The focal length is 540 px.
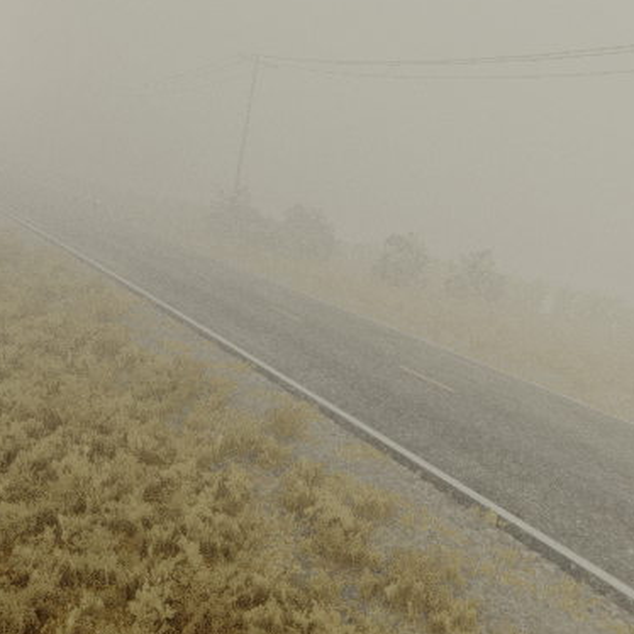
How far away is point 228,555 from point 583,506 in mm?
5992

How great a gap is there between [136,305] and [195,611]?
518 inches

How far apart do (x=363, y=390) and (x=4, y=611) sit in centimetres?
889

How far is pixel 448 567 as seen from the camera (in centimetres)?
707

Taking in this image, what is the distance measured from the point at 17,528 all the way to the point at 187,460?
265 centimetres

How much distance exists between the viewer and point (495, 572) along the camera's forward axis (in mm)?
7486

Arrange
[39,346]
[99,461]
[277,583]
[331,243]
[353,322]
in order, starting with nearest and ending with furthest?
[277,583] < [99,461] < [39,346] < [353,322] < [331,243]

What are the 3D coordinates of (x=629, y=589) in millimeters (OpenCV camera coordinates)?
(4042, 3570, 7469)

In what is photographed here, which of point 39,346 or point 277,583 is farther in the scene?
point 39,346

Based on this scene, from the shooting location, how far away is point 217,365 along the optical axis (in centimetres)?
1302

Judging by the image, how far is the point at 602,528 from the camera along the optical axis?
28.7ft

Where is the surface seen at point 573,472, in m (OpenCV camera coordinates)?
(4.64, 2.86, 10.41)

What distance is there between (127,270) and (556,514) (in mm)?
17519

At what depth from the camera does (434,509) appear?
871 cm

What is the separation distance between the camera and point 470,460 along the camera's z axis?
1019 centimetres

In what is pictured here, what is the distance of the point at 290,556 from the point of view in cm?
697

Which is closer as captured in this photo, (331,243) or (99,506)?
(99,506)

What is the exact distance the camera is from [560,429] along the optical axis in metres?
12.4

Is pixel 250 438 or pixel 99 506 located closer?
pixel 99 506

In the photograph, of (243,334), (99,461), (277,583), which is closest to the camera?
(277,583)
